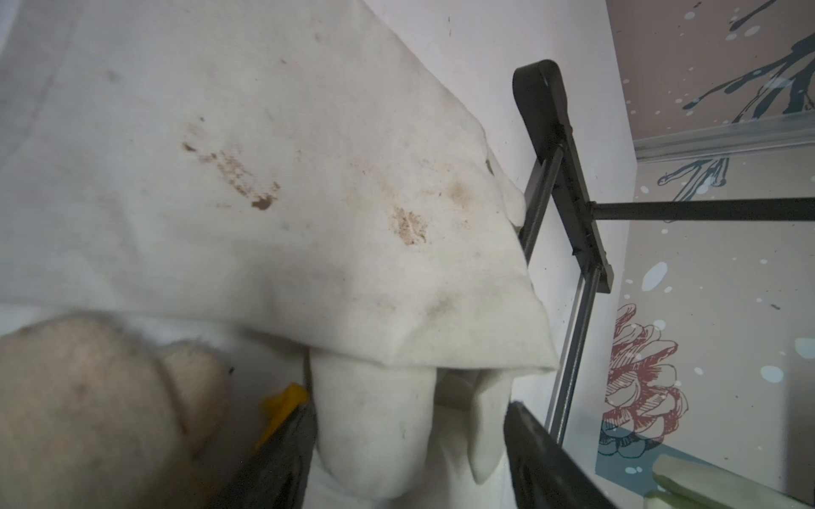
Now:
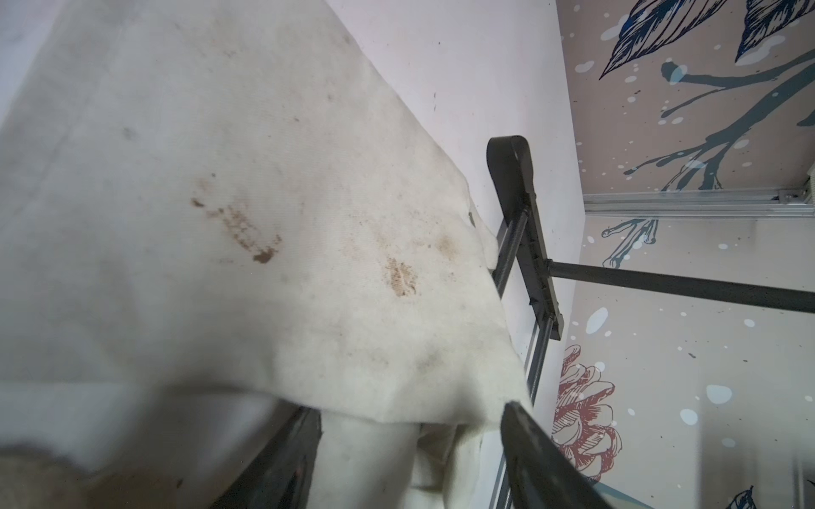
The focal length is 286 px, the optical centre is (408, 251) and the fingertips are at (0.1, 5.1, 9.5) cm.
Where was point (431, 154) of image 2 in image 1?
[438, 98]
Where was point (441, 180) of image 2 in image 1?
[452, 126]
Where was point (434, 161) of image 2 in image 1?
[443, 105]
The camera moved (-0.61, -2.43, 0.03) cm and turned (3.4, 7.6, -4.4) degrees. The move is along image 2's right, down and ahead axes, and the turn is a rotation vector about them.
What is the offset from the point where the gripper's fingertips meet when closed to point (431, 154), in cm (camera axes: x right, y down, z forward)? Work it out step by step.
In image 1: (438, 98)
Lens distortion: small, but non-square pixels can throw off triangulation
Depth by eye ≈ 15.9 cm
Right of the camera ≈ 1.2 cm
Down from the camera ≈ -5.1 cm
Offset = (right, down, depth) - fingertips = (1.2, -5.1, 15.9) - (0.1, 5.1, 9.5) = (1.1, -10.2, 6.4) cm
Would closing now pinch that exact spot? no
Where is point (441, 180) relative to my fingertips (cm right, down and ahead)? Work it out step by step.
In image 1: (452, 126)
Lens distortion: small, but non-square pixels can throw off triangulation
Depth by eye ≈ 16.4 cm
Right of the camera ≈ 1.9 cm
Down from the camera ≈ -3.8 cm
Offset = (right, down, depth) - fingertips = (1.9, -3.8, 16.4) - (0.1, 5.1, 9.5) = (1.8, -8.9, 6.9) cm
Would closing now pinch that exact spot? no
